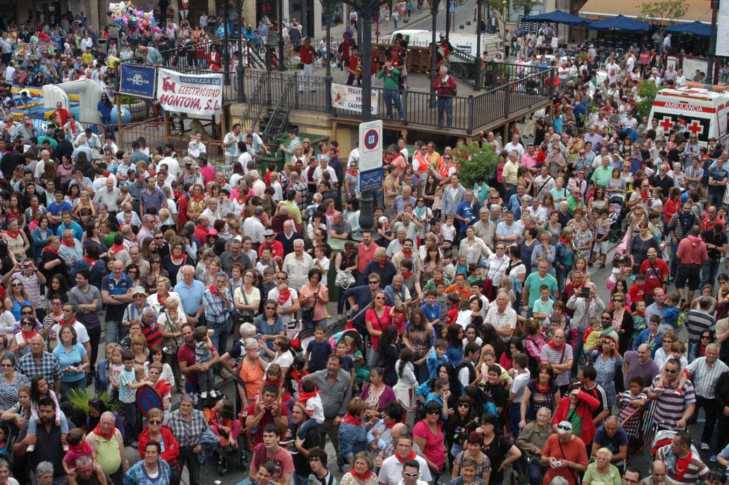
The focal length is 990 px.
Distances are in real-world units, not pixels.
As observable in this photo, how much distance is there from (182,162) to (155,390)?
1273 cm

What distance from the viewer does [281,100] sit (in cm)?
2388

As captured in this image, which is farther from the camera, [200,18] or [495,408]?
[200,18]

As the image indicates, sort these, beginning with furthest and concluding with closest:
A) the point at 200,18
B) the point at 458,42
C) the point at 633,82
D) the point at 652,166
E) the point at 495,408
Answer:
the point at 200,18 > the point at 458,42 > the point at 633,82 > the point at 652,166 > the point at 495,408

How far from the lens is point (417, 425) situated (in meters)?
9.85

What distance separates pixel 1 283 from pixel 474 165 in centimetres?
859

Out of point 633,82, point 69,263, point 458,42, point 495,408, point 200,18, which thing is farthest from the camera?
point 200,18

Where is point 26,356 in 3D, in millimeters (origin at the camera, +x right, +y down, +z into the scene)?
(-3672, 1237, 10781)

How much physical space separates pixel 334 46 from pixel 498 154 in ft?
64.3

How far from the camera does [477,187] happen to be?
17.2m

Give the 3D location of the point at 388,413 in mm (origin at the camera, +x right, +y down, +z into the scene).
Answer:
(233, 1678, 9742)

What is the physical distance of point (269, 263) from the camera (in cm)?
1362

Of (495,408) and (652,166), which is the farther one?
(652,166)

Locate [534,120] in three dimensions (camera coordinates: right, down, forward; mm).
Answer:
(4347, -3102, 25359)

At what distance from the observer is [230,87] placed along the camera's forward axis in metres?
25.6

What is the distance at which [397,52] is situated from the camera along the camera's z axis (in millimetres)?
23750

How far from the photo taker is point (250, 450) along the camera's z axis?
10875 millimetres

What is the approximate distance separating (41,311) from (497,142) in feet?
36.2

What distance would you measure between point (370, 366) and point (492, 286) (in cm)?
268

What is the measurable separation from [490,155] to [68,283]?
830cm

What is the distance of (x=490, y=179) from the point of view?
18.7m

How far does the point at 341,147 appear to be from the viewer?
2316 centimetres

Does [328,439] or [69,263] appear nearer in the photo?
[328,439]
